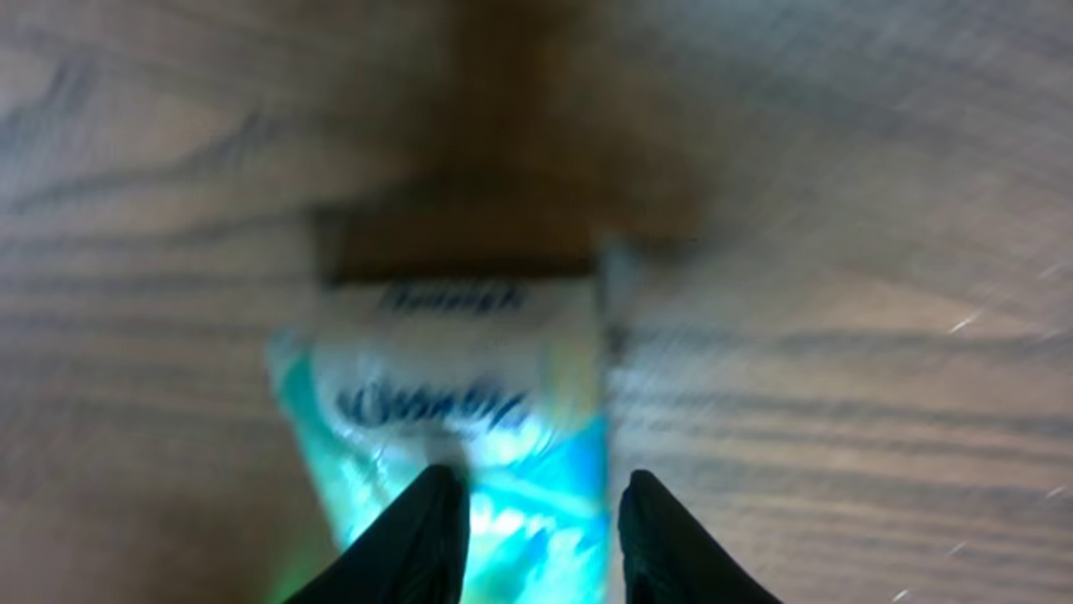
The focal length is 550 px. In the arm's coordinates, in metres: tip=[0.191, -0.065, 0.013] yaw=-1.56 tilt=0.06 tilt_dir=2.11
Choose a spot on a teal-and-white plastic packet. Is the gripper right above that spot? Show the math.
Teal-and-white plastic packet: at (438, 371)
Where the gripper would land: (532, 496)
Offset right in the picture ≈ -0.016 m
Offset up in the picture ≈ 0.024 m
Picture right, in the arm's axes = (cos(yaw), sin(yaw)) = (cos(-1.56), sin(-1.56)) = (0.011, -1.000)
Picture up, in the arm's axes = (-sin(yaw), cos(yaw)) = (1.000, 0.011)
Move = offset right · picture right + offset up · picture up = -0.016 · (0.011, -1.000) + 0.024 · (1.000, 0.011) = (0.024, 0.016) m
Goal = tip + move = (0.191, -0.065) + (0.024, 0.016) = (0.215, -0.049) m
Distance to move = √(0.024² + 0.016²) = 0.029 m
Lined up (within 0.02 m)? 0.029 ≥ 0.02, so no
